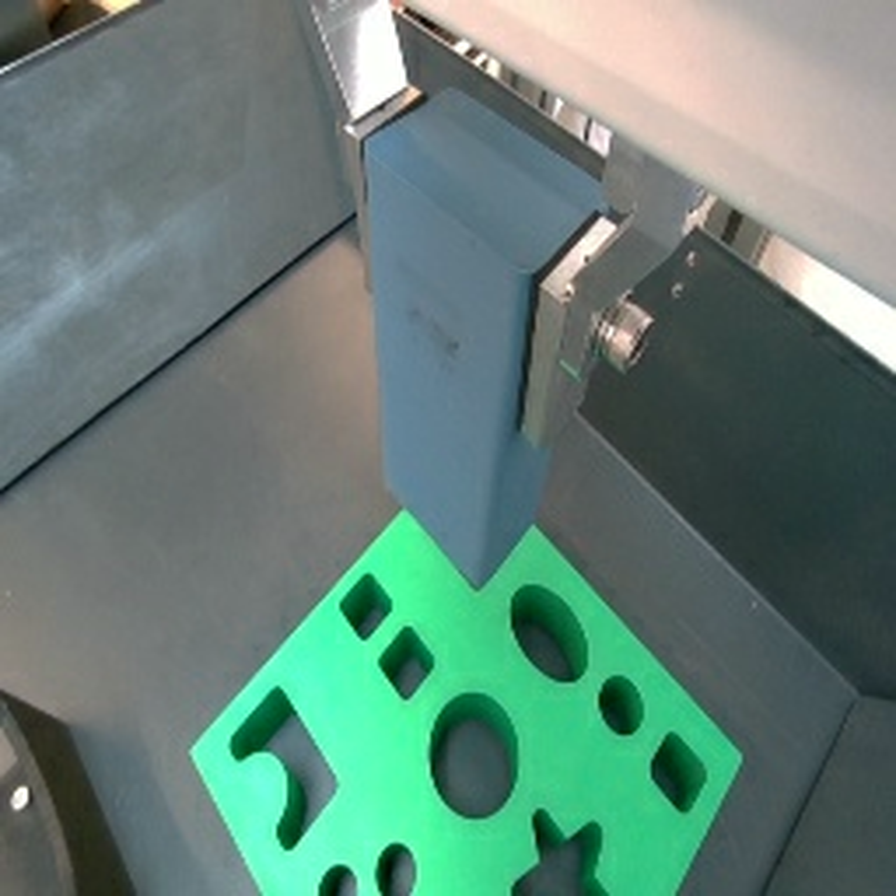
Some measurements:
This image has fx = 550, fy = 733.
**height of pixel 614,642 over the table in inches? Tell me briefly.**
Its height is 1.9 inches.

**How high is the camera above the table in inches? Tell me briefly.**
The camera is at 15.3 inches.

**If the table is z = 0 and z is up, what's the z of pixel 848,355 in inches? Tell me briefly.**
It's 6.5 inches up.

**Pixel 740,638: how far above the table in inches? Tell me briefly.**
Its height is 0.0 inches.

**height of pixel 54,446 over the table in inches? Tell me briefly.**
It's 0.0 inches up.

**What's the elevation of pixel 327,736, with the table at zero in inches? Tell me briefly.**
Its height is 1.9 inches.

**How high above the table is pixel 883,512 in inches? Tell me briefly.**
It's 4.3 inches up.

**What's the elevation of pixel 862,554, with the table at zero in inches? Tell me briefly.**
It's 3.1 inches up.

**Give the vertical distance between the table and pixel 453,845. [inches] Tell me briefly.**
Its height is 1.9 inches.

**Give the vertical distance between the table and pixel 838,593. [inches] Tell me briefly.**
Its height is 1.8 inches.

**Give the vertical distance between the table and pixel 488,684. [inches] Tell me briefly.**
Its height is 1.9 inches.

